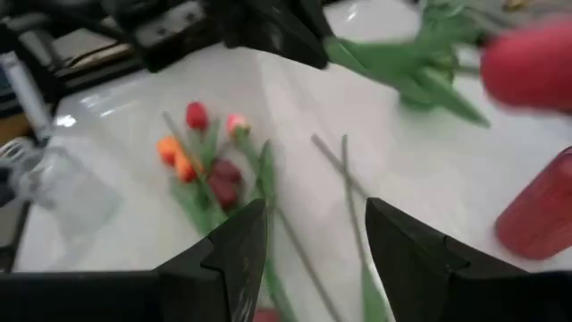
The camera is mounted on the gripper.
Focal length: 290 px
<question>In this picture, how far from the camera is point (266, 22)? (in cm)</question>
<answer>I'd estimate 18.5 cm.</answer>
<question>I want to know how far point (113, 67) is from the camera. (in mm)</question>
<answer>Estimated at 596 mm.</answer>
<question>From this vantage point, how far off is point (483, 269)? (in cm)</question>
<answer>Around 5.8 cm.</answer>
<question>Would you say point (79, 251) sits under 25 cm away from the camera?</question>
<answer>no</answer>
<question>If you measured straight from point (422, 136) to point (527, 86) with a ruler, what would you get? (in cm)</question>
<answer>I'd say 31.2 cm.</answer>
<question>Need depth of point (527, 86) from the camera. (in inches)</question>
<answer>3.3 in from the camera.</answer>
